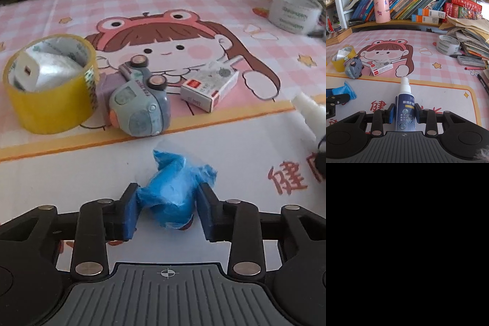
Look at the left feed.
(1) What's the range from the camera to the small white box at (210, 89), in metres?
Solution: 0.219 metres.
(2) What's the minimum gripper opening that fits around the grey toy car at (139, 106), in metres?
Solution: 0.040 metres.
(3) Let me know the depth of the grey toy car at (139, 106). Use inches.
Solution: 6.9 inches.
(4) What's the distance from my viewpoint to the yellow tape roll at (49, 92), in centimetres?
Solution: 17.5 centimetres.
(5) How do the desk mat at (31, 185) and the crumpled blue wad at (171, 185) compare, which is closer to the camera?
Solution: The crumpled blue wad.
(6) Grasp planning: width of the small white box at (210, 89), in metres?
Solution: 0.033 metres.
